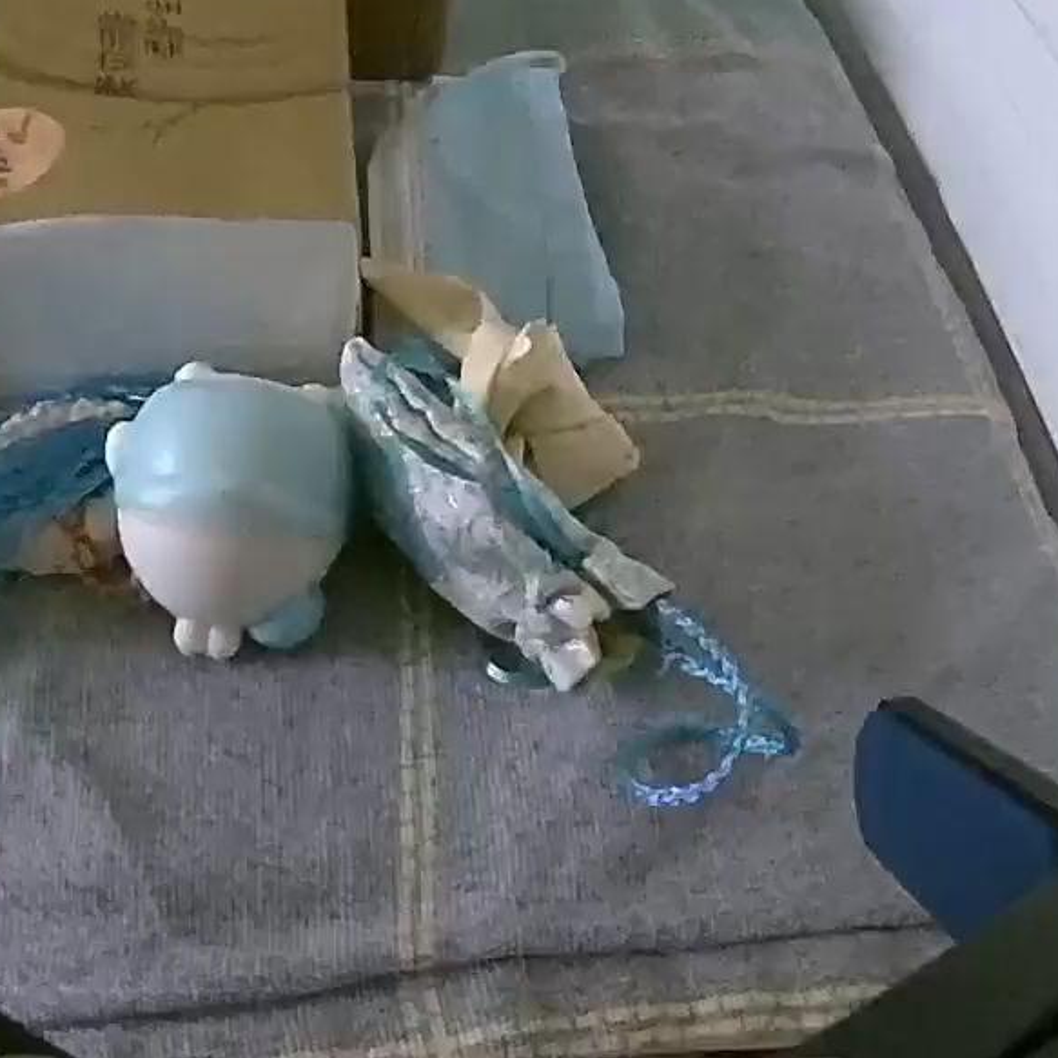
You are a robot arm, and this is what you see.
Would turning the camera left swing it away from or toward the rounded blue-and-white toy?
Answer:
toward
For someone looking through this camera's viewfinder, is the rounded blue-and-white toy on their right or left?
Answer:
left
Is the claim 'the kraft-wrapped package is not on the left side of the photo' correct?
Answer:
no
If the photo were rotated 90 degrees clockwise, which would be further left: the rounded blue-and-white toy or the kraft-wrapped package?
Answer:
the rounded blue-and-white toy
